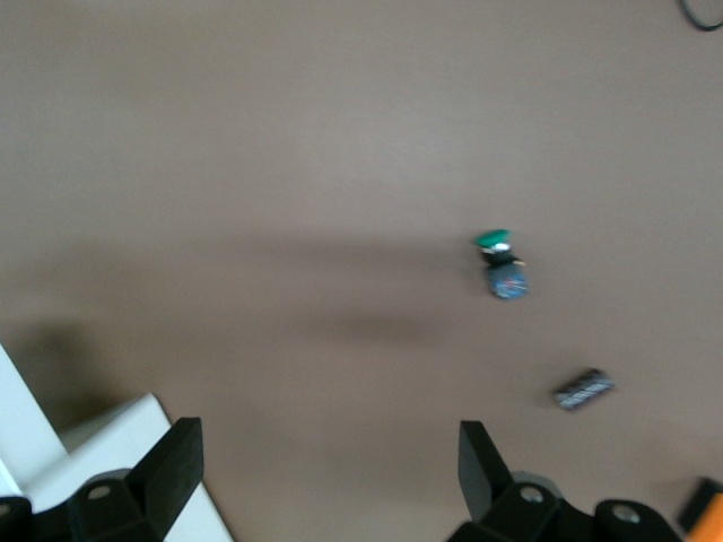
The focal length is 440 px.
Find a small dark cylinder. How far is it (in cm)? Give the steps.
Pixel: (582, 387)
Edge pixels: (557, 402), (606, 375)
Apparent span = √((606 - 557)² + (402 - 375)²) = 56 px
Physical span ≈ 6.7 cm
Distance from the camera = focal length × physical span / apparent span = 440 × 6.7 / 56 = 52.6 cm
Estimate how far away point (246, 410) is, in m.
0.59
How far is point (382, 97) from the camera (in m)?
0.50
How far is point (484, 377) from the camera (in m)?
0.56
